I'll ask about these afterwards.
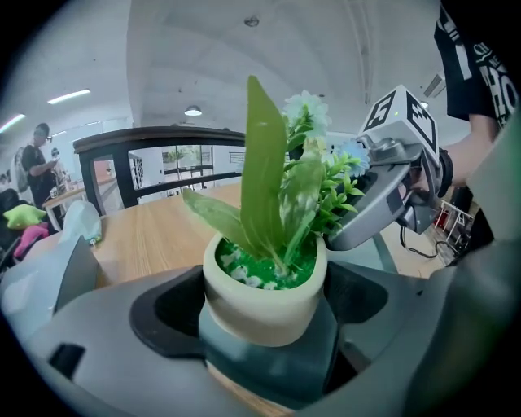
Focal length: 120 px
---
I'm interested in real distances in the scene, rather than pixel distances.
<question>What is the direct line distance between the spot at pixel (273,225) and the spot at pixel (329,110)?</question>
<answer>About 634.8 cm.</answer>
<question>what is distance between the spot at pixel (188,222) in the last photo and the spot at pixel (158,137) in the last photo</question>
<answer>About 38.3 cm.</answer>
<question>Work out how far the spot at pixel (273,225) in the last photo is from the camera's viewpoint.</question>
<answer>About 8.3 cm.</answer>
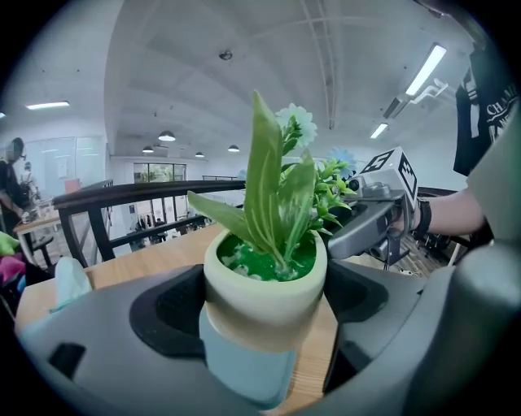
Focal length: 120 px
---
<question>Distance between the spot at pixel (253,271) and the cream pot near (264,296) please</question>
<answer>About 2.2 cm.</answer>
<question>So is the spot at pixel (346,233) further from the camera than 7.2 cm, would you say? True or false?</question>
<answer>True.</answer>
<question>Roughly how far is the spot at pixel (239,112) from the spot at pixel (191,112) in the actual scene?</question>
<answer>About 173.0 cm.</answer>
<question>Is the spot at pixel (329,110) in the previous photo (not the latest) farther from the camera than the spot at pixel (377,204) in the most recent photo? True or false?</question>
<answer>True.</answer>
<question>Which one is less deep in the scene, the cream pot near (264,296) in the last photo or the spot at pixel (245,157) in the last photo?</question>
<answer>The cream pot near (264,296) in the last photo.</answer>
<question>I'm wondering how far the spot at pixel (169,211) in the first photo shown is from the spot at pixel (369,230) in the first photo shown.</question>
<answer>About 39.7 cm.</answer>
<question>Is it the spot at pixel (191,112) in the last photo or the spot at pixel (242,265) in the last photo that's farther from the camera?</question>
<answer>The spot at pixel (191,112) in the last photo.</answer>
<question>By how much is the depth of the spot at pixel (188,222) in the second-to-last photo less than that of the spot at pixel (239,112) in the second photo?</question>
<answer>360.1 cm.</answer>
